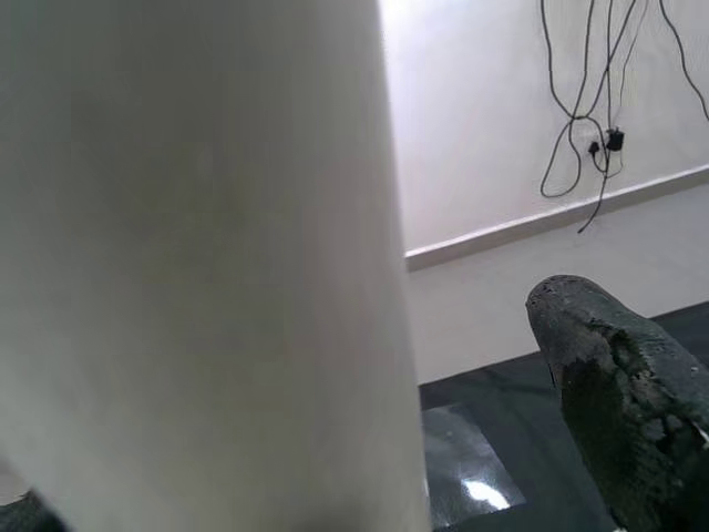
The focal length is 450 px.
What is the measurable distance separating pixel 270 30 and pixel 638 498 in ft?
0.246

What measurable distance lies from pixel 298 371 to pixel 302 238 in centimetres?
1.7

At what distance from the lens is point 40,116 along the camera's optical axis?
0.040 m

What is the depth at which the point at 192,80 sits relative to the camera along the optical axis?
4.3 centimetres

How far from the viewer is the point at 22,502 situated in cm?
6.3

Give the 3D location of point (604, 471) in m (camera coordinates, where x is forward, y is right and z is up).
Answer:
(0.067, 0.037, -0.031)

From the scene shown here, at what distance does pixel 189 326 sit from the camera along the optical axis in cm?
5.0

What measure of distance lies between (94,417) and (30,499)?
2.2 centimetres

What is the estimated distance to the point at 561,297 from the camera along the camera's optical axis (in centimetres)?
8.7

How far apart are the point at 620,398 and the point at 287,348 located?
0.047 meters

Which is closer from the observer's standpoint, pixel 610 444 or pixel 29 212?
pixel 29 212

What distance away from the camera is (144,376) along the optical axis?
51 mm

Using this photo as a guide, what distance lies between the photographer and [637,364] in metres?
0.064

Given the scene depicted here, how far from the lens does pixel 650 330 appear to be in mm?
72

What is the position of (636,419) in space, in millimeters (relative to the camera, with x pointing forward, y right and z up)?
(61, 38, -22)

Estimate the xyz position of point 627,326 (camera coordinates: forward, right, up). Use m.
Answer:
(0.073, 0.043, -0.011)

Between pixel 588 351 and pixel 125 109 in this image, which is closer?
pixel 125 109

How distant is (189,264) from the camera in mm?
48

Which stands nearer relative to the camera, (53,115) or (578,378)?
(53,115)

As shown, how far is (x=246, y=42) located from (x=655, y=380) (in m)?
0.066

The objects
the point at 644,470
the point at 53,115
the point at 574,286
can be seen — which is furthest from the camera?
the point at 574,286

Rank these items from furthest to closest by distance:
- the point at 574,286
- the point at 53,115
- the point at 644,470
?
the point at 574,286 → the point at 644,470 → the point at 53,115
